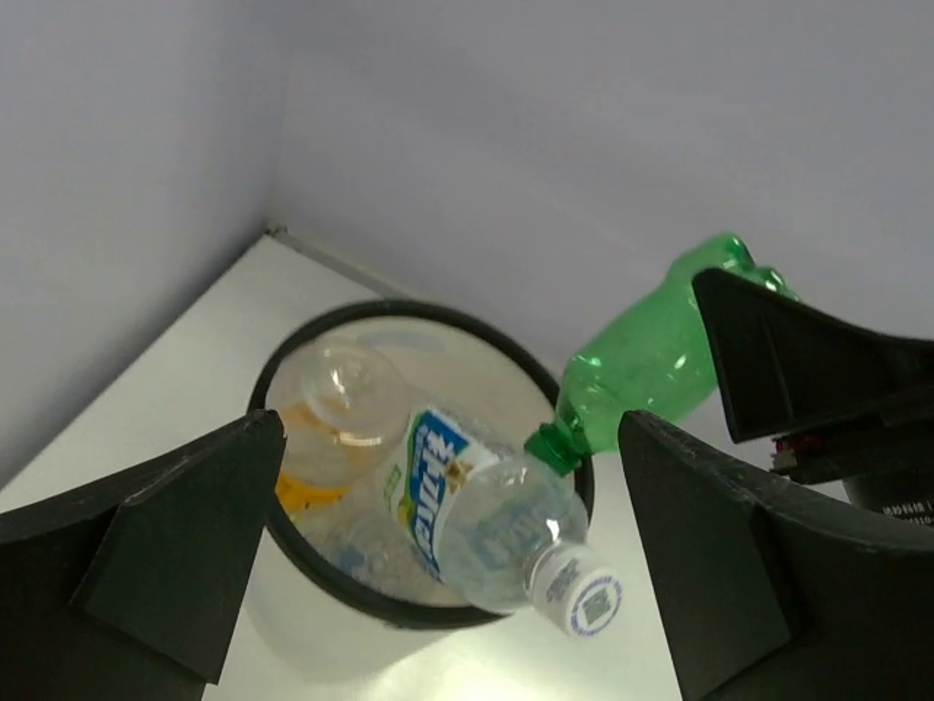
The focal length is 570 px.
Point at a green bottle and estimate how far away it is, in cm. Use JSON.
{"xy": [650, 361], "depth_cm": 26.1}
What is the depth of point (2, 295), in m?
0.365
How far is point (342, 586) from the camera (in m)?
0.248
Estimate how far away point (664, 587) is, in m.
0.119
